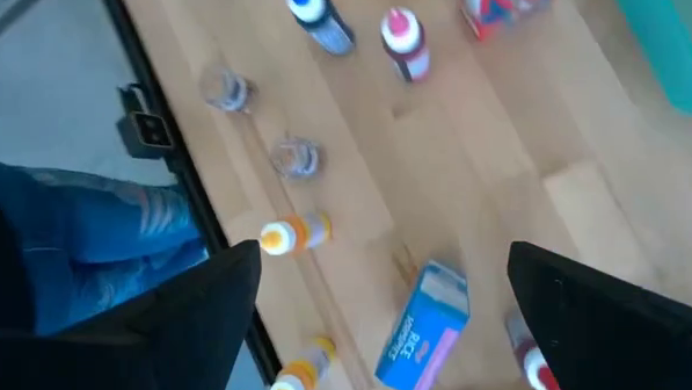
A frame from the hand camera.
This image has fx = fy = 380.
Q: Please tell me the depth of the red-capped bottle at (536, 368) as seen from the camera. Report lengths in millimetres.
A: 260 millimetres
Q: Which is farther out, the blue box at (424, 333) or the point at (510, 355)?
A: the point at (510, 355)
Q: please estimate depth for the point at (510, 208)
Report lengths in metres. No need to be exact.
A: 0.35 metres
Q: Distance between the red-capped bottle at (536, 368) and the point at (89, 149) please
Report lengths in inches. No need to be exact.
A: 73 inches
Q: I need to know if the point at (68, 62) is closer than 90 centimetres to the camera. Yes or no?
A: no
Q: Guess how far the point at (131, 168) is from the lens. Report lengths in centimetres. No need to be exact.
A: 155 centimetres
